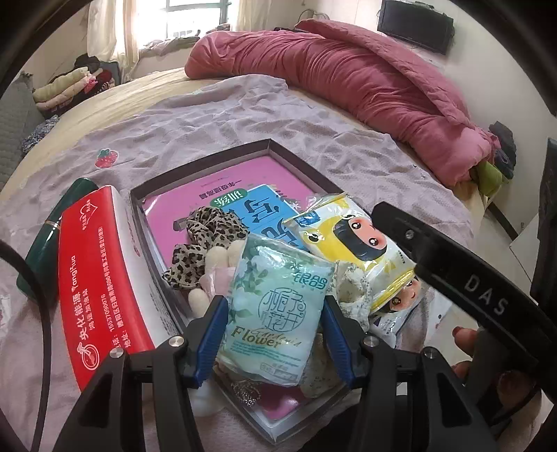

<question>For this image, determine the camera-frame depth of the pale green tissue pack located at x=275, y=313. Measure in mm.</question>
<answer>106mm</answer>
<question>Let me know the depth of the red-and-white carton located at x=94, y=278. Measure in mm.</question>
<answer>102mm</answer>
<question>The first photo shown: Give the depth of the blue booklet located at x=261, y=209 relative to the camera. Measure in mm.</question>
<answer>256mm</answer>
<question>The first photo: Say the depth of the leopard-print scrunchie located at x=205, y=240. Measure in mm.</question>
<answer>190mm</answer>
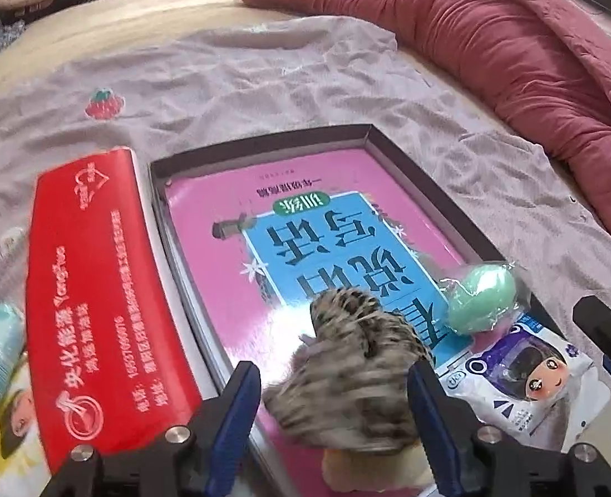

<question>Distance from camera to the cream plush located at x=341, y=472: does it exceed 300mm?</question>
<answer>No</answer>
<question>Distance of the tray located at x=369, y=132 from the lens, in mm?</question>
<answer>342mm</answer>
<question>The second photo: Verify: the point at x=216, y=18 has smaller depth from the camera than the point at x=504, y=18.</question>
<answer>No</answer>
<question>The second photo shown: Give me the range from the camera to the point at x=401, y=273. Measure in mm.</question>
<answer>251mm</answer>
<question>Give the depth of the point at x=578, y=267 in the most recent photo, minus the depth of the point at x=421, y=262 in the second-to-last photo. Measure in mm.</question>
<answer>213mm</answer>
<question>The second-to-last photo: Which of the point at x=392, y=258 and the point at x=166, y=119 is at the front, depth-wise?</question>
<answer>The point at x=392, y=258</answer>
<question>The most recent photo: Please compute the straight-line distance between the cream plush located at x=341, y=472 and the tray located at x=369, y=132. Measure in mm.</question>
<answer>312mm</answer>
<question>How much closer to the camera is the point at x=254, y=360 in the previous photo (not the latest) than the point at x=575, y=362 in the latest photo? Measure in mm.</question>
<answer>69mm</answer>
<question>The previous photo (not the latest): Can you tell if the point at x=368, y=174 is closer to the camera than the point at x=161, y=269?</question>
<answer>No</answer>
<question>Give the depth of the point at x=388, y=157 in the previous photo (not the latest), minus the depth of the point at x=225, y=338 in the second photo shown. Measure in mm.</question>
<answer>154mm</answer>
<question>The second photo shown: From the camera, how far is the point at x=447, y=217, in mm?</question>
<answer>283mm</answer>
